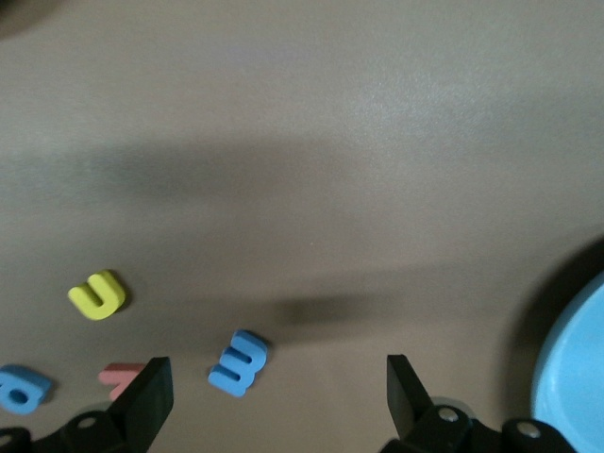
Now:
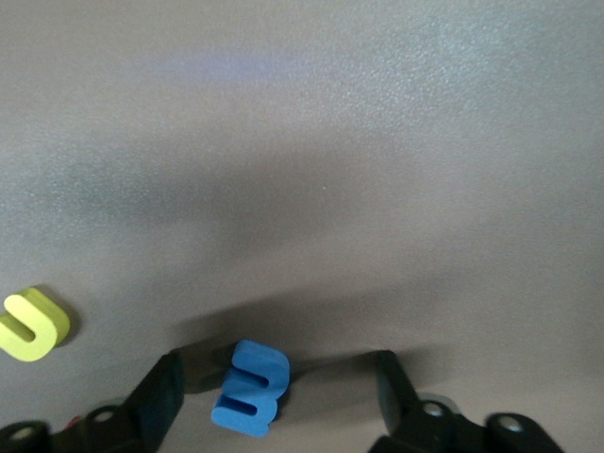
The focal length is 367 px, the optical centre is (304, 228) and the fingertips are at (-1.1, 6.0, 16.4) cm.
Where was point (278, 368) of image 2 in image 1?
[259, 352]
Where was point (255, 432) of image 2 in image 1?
[236, 393]
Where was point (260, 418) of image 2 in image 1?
[241, 384]
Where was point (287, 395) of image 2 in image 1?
[262, 371]
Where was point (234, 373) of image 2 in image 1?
[230, 350]
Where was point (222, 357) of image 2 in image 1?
[223, 338]
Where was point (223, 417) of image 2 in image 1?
[216, 379]
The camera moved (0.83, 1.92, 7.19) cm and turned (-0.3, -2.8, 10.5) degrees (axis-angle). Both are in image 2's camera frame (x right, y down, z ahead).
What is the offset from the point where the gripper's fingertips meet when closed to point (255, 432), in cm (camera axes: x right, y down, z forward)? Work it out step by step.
Same point in image 1: (236, 393)
Lens distortion: small
Corrected for the turn = (236, 393) rotated by (0.3, 2.8, -10.5) degrees = (285, 398)
Disparity in y = 398 - 432 = -34 px
Pixels from centre = 398 - 228 = 170 px
Depth = (focal length * move down - pixels from centre * move ahead) / disparity = (367 * 1.92 - 170 * 7.19) / (-34) = (704.64 - 1222.3) / (-34) = -517.66 / (-34) = 15.2 cm
Right of the camera = (x - centre x) * depth / focal length = (255 - 304) * 15.2 / 367 = -2.0 cm
Down from the camera = (y - centre y) * depth / focal length = (432 - 228) * 15.2 / 367 = 8.4 cm
From the fingertips = (right, down, depth) - fingertips = (-2.0, 8.4, 15.2) - (-1.1, 6.0, 16.4) = (-0.9, 2.4, -1.2) cm
Would the fingertips close on that exact spot? no
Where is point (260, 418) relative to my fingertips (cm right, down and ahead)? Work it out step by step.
Same point in image 1: (241, 384)
Lens distortion: small
Corrected for the turn = (241, 384) rotated by (0.3, 2.8, -10.5) degrees = (288, 388)
Disparity in y = 388 - 418 = -30 px
Pixels from centre = 388 - 228 = 160 px
Depth = (focal length * move down - pixels from centre * move ahead) / disparity = (367 * 1.92 - 160 * 7.19) / (-30) = (704.64 - 1150.4) / (-30) = -445.76 / (-30) = 14.9 cm
Right of the camera = (x - centre x) * depth / focal length = (260 - 304) * 14.9 / 367 = -1.8 cm
Down from the camera = (y - centre y) * depth / focal length = (418 - 228) * 14.9 / 367 = 7.7 cm
From the fingertips = (right, down, depth) - fingertips = (-1.8, 7.7, 14.9) - (-1.1, 6.0, 16.4) = (-0.7, 1.7, -1.5) cm
Would the fingertips close on that exact spot? maybe
